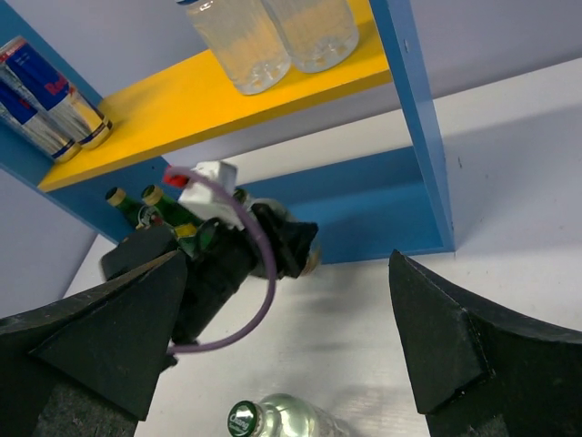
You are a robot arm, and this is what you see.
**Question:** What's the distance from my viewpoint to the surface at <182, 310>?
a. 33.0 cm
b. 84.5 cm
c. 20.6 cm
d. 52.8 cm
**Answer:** a. 33.0 cm

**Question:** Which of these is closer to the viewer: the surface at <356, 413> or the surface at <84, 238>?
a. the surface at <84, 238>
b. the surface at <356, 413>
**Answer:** b. the surface at <356, 413>

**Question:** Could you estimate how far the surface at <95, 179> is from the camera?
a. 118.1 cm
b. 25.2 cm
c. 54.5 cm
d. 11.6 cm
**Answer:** c. 54.5 cm

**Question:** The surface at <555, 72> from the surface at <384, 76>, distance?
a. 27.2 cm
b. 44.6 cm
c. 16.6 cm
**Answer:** b. 44.6 cm

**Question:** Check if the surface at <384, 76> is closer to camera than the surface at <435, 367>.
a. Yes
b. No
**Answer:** b. No

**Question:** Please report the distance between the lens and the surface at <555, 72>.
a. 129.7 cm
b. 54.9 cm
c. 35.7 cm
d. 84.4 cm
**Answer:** b. 54.9 cm

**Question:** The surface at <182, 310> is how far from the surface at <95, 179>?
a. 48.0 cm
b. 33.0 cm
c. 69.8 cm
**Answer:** b. 33.0 cm

